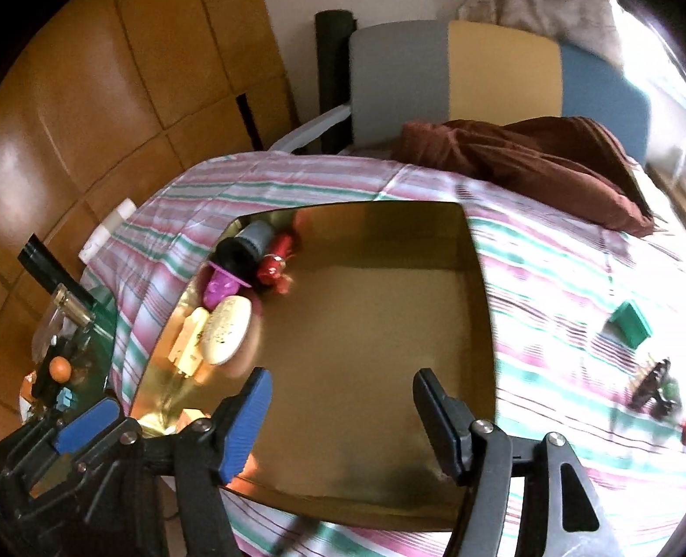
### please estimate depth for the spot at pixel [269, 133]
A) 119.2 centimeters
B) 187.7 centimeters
A)

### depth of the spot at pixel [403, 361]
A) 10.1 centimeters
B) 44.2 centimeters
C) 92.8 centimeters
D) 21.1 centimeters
D)

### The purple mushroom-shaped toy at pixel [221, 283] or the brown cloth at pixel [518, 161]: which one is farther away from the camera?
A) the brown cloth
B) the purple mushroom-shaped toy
A)

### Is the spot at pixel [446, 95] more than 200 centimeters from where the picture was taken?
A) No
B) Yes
A)

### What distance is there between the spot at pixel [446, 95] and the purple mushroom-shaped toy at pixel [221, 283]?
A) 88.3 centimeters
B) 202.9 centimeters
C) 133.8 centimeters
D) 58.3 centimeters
A)

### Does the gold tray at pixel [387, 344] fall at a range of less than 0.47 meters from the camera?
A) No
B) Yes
B)

